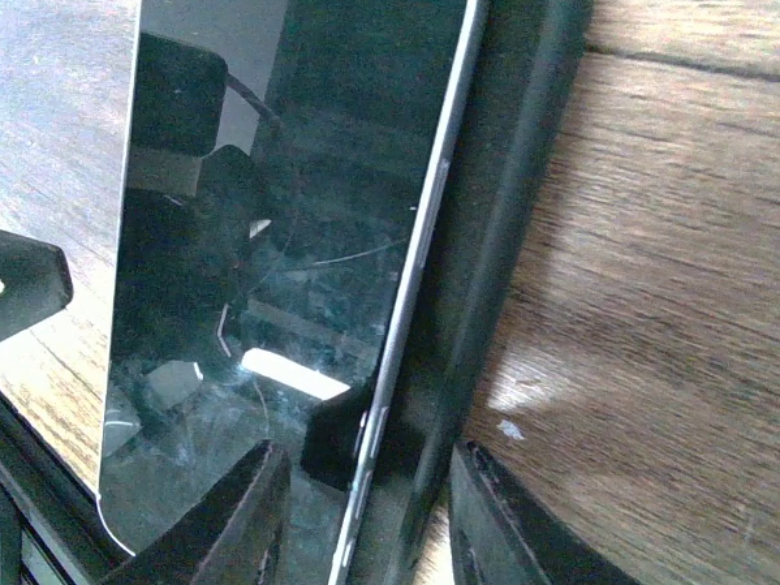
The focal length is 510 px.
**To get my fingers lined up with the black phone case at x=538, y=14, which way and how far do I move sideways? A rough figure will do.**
right 23 mm

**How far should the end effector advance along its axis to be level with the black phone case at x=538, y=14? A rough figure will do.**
9 mm

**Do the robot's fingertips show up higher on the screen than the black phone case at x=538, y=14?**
no

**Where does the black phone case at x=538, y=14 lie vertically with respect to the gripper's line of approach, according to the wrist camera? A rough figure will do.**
up 76 mm

